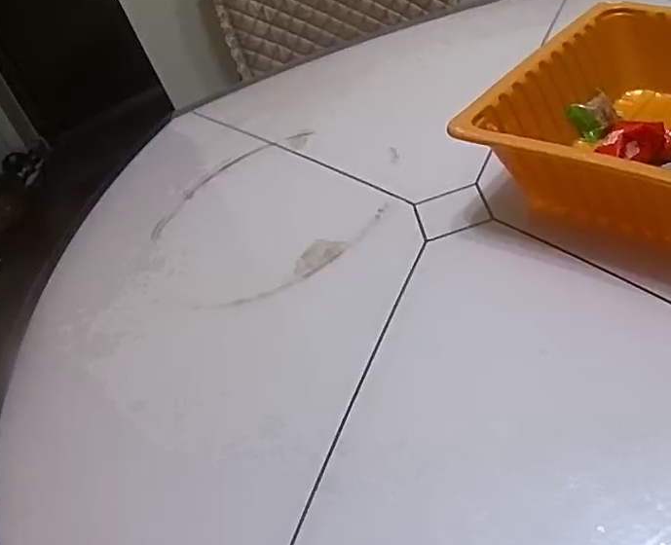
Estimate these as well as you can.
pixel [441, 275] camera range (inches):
17.0
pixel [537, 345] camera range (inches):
14.4
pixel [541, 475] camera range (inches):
12.1
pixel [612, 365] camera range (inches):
13.3
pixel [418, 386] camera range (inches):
14.7
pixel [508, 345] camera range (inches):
14.7
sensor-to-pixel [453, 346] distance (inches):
15.2
